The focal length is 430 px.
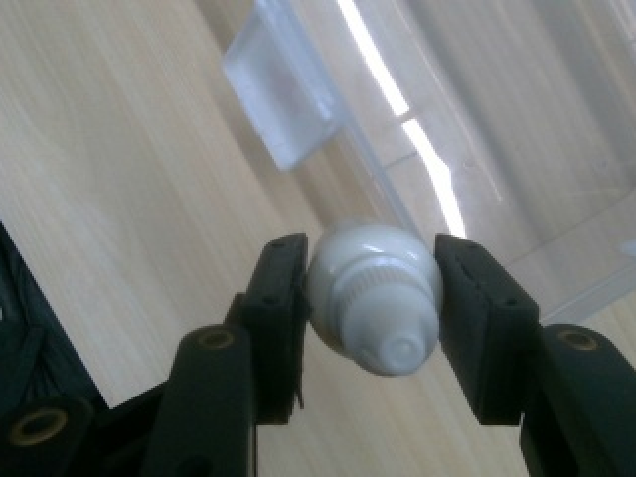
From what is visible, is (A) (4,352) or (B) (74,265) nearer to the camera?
(B) (74,265)

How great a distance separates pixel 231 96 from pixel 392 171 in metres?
0.116

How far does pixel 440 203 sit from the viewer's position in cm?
28.3

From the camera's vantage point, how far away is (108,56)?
0.925ft

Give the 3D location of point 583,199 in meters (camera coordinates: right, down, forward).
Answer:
(0.177, -0.026, 0.281)

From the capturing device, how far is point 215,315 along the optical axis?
0.941 feet

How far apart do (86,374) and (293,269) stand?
1.332ft

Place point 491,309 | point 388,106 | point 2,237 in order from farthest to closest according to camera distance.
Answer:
point 2,237, point 388,106, point 491,309

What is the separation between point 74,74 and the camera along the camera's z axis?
283 mm

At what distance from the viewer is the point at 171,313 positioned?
0.287 m

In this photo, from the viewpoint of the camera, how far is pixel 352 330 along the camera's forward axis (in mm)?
77

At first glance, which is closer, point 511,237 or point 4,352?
point 511,237

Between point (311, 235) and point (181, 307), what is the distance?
0.097 meters

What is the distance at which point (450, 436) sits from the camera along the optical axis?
0.951 feet

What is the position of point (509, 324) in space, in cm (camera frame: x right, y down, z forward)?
(3.2, 1.5, 7.1)

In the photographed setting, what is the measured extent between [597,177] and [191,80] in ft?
0.901

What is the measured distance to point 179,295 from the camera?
287 mm

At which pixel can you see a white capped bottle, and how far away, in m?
(376, 295), 0.077 m
